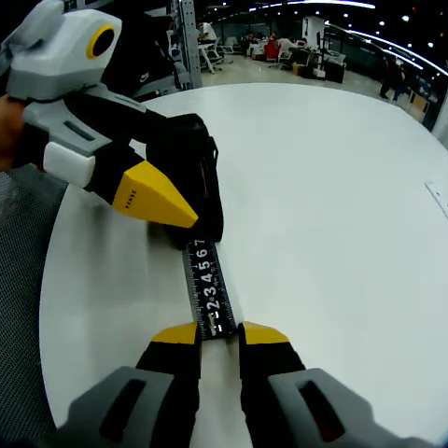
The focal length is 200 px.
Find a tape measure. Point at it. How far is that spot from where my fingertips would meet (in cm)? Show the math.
Where the fingertips would meet: at (227, 322), depth ≈ 12.5 cm
Tape measure: at (211, 307), depth ≈ 12.1 cm
Forward = object depth − fingertip depth = 12.1 − 12.5 = -0.4 cm
Right of the fingertips ≈ -1.1 cm
Down from the fingertips ≈ -1.3 cm
Distance = √(forward² + right² + down²) = √((-0.4)² + (-1.1)² + (-1.3)²) = 1.7 cm
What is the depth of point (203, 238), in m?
0.15
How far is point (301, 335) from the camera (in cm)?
11.7
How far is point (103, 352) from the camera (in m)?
0.11
